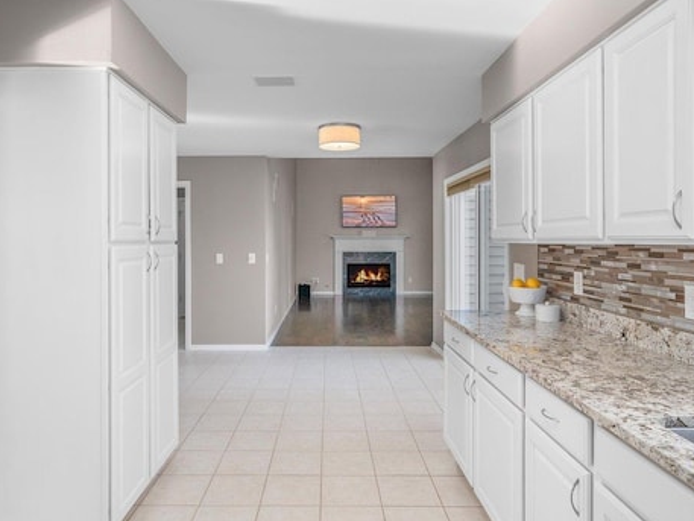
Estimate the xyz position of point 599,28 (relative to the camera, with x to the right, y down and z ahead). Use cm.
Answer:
(92, -85, 193)

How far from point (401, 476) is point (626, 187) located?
6.77 feet

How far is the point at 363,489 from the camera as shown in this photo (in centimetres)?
294

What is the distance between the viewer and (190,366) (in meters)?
5.65

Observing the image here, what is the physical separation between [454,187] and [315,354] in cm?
250

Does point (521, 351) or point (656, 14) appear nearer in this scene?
point (656, 14)

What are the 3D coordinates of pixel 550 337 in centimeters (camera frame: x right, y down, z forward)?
(92, 35, 245)

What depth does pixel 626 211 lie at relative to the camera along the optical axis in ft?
5.96

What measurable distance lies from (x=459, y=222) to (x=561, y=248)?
2658 mm

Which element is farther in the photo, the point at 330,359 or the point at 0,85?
the point at 330,359

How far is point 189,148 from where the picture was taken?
5826 millimetres

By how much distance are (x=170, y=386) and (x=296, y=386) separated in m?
1.90

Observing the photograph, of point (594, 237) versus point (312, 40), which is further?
point (312, 40)

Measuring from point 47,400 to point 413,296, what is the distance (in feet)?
32.7

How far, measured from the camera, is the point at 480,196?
5.35m

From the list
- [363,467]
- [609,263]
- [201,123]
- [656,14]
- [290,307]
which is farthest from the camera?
[290,307]

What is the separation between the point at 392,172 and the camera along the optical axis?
11.7 m

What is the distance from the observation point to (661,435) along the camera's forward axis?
125 cm

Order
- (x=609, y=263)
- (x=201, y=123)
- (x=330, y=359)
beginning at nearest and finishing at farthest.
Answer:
(x=609, y=263) → (x=201, y=123) → (x=330, y=359)

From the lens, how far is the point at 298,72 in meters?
3.32

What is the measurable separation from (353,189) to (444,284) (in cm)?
596

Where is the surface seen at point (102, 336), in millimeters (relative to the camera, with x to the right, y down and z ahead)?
(-1050, 324, 2250)

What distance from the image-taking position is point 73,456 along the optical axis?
2.24 metres
